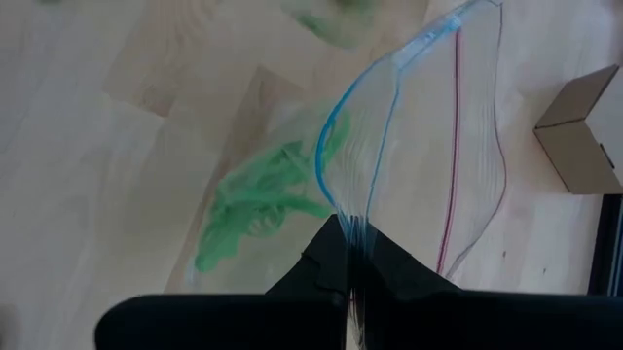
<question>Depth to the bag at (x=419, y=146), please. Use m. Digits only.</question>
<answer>0.301</answer>
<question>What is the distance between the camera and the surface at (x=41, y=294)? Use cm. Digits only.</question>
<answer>18.5</answer>
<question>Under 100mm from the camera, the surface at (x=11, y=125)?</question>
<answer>No</answer>
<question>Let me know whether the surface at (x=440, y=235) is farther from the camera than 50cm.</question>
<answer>No</answer>
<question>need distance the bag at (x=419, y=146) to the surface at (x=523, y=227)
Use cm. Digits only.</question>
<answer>16.8</answer>
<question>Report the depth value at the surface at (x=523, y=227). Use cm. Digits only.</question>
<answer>35.2</answer>
